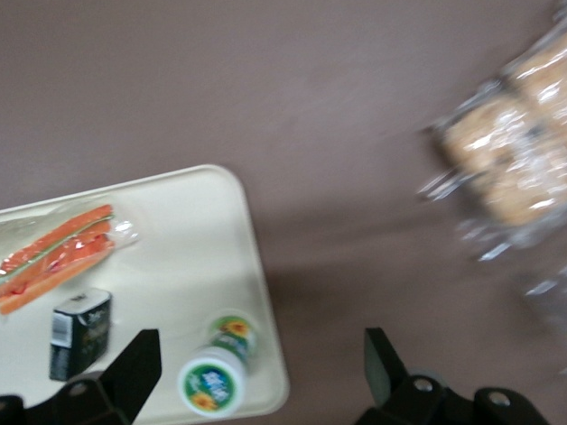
What's the range from the camera to the spot at (314, 326) (cm)? Leave out the unit. Answer: 35.6
What depth does the camera see the spot at (338, 64) at (cm)? Leave out the unit. Answer: 31.6
Order the spot at (440, 394) and the spot at (291, 317) by distance to the camera: which is closest? Answer: spot at (440, 394)
How far away does the spot at (243, 90) sit from the point where this was shot (cm)? Leave out the unit. Answer: 32.7
